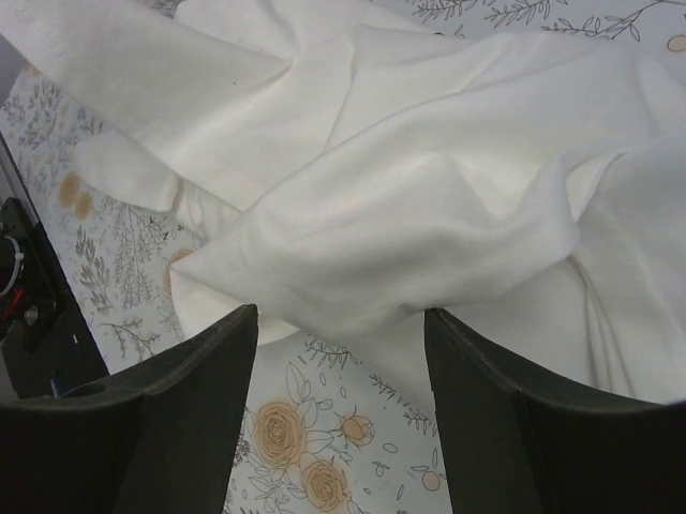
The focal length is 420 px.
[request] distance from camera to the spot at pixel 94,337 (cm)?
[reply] 37.2
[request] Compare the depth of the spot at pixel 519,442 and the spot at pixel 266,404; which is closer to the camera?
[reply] spot at pixel 519,442
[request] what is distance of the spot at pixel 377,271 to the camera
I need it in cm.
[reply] 15.3
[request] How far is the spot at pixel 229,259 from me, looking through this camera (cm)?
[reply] 17.0
